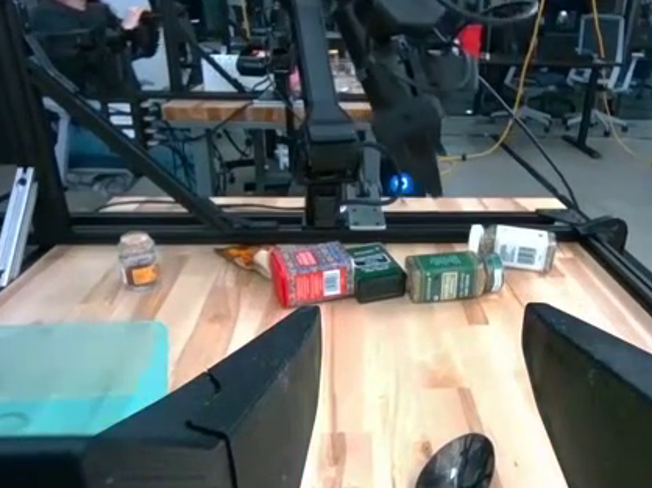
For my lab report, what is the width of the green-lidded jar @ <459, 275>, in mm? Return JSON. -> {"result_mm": 51}
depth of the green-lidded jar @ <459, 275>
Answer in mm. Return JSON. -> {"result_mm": 567}
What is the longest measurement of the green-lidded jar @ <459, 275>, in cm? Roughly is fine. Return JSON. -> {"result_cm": 11}
